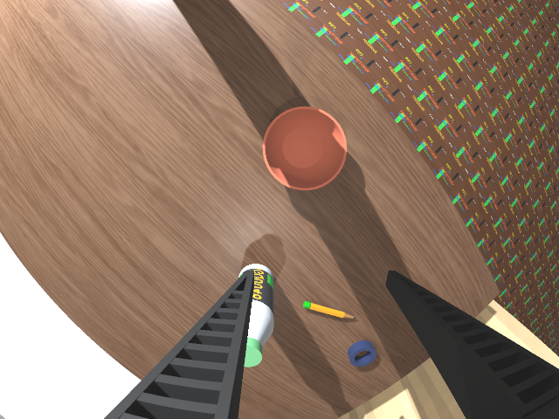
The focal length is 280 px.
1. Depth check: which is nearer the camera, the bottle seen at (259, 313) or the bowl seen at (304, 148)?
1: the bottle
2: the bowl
1
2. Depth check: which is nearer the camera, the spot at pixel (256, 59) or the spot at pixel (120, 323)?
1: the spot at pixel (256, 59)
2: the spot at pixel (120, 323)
1
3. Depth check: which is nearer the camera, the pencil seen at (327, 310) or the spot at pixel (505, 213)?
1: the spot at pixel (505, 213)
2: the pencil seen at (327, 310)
2
